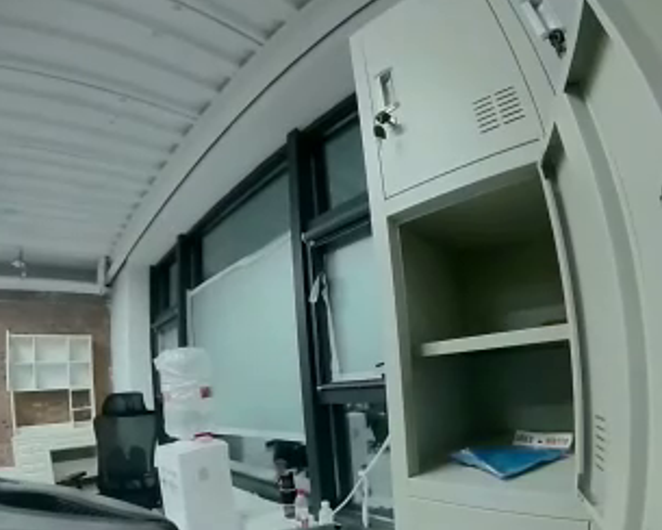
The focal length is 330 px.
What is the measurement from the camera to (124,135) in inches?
89.06

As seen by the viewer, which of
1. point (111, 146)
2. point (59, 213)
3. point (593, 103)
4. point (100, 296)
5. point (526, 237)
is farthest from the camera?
point (100, 296)

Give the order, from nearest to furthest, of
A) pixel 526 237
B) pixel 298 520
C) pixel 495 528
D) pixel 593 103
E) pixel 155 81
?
pixel 593 103, pixel 495 528, pixel 526 237, pixel 298 520, pixel 155 81

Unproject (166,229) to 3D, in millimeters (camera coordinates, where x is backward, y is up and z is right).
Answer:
(-3092, 401, -1575)

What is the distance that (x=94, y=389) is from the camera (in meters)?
3.422

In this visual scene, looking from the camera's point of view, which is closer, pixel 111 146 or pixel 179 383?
pixel 179 383

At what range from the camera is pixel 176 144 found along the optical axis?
251.1 cm

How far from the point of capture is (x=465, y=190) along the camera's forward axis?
1.566ft

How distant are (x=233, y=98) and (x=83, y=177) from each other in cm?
154.4

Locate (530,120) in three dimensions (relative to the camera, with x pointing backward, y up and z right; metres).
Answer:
(-0.420, 0.212, 0.266)

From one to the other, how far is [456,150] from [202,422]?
1.560 meters

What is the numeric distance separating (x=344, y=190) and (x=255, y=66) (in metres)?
0.922

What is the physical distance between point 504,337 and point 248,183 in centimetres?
232.7

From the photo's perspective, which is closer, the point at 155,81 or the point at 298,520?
the point at 298,520

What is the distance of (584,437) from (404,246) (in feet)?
1.341

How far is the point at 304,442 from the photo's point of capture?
162.5 centimetres

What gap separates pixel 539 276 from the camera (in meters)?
0.719

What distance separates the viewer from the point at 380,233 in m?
0.560

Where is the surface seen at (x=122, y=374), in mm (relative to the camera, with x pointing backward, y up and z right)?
(-3311, -1137, -2445)

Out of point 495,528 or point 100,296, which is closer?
point 495,528

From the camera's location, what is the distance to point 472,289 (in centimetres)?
83.0

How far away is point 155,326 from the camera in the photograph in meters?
3.390

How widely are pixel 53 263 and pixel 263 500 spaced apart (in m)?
4.085
